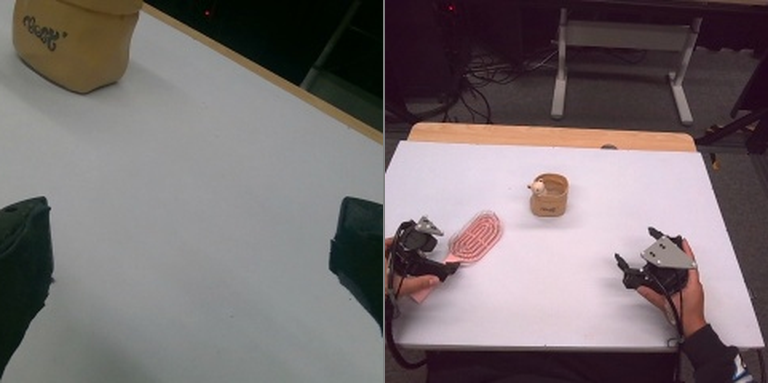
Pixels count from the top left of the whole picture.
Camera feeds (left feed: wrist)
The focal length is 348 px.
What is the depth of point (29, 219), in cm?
8.2
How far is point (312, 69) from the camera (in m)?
1.483
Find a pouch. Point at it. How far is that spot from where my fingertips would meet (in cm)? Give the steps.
Where the fingertips would meet: at (190, 218), depth ≈ 11.2 cm
Pouch: at (74, 40), depth ≈ 22.0 cm
Ahead = object depth − fingertip depth = 22.0 − 11.2 = 10.8 cm
Right of the fingertips ≈ -6.5 cm
Down from the fingertips ≈ -10.5 cm
Total distance = √(ahead² + right² + down²) = √(10.8² + (-6.5)² + (-10.5)²) = 16.4 cm
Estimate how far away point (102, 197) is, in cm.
18.3
